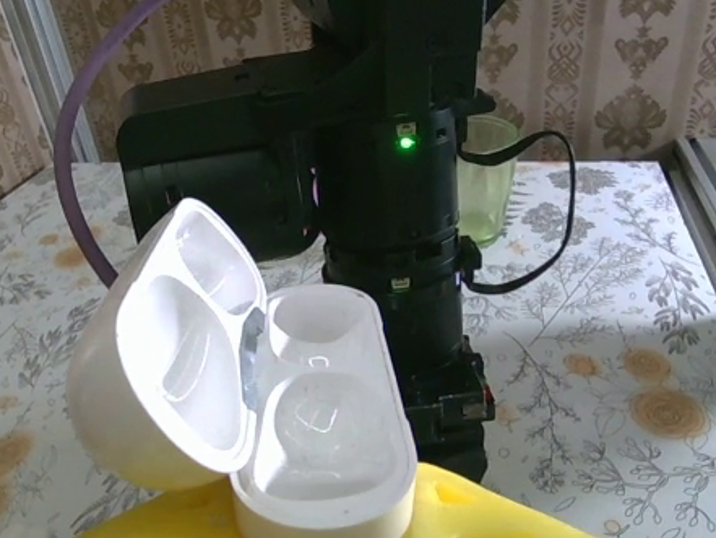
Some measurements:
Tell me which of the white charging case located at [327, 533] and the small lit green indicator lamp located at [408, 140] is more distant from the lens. The small lit green indicator lamp
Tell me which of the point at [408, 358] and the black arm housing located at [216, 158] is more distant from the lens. The point at [408, 358]
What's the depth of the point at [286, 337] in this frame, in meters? 0.094 m
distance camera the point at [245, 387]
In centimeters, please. 7.9 cm
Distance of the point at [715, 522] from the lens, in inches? 12.2 in
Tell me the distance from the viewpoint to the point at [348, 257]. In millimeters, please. 250 mm
